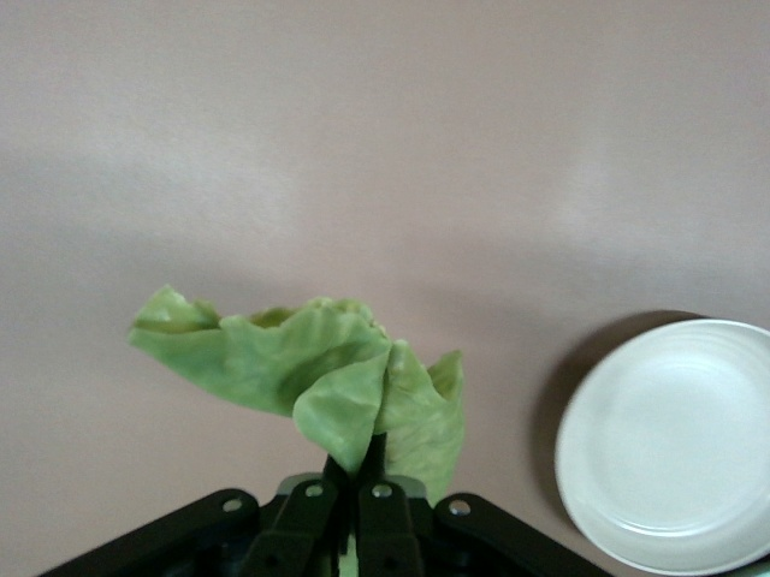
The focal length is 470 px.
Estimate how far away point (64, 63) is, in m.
0.314
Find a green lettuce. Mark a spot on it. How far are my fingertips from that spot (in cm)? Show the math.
Where the fingertips would meet: pixel (359, 469), depth ≈ 16.4 cm
Green lettuce: pixel (317, 363), depth ≈ 13.9 cm
Ahead = object depth − fingertip depth = 13.9 − 16.4 = -2.5 cm
Right of the fingertips ≈ -1.1 cm
Down from the fingertips ≈ -4.1 cm
Distance = √(ahead² + right² + down²) = √((-2.5)² + (-1.1)² + (-4.1)²) = 4.9 cm
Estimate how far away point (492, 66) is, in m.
0.315
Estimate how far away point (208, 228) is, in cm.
33.2
